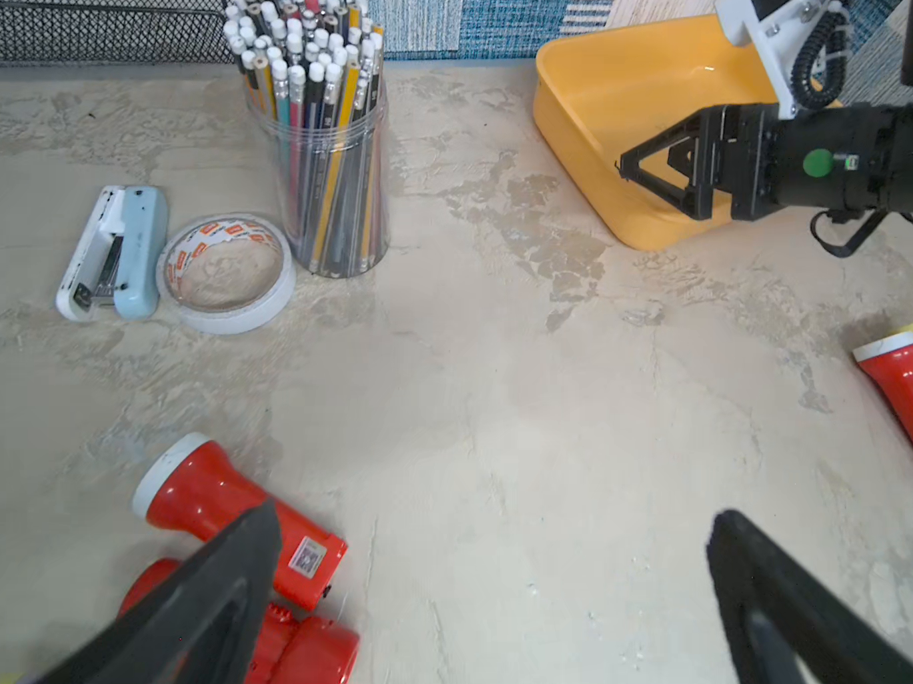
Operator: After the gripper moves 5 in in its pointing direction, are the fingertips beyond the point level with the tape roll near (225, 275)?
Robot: No.
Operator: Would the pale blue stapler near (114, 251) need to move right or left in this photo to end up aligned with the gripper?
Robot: Right.
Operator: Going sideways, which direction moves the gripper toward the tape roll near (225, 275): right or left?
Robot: Left.
